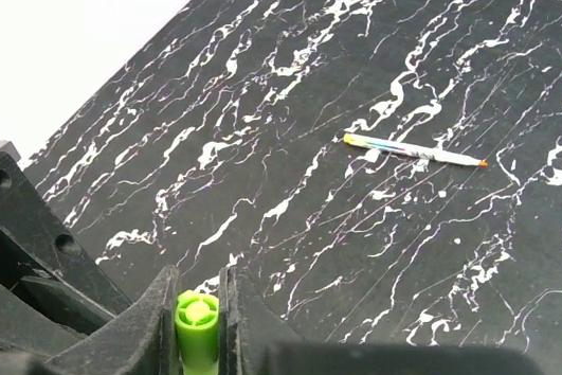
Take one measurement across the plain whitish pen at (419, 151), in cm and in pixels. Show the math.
Actual span ≈ 13.6 cm
Edge pixels: (343, 138), (487, 164)
Apparent span = √((487 - 343)² + (164 - 138)²) = 146 px
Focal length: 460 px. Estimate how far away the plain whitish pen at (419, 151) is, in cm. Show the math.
Distance = focal length × actual span / apparent span = 460 × 13.6 / 146 = 42.8 cm
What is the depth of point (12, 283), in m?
0.169
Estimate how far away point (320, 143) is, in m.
0.492
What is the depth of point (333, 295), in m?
0.408
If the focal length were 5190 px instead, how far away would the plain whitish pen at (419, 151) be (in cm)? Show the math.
Distance = focal length × actual span / apparent span = 5190 × 13.6 / 146 = 483.5 cm
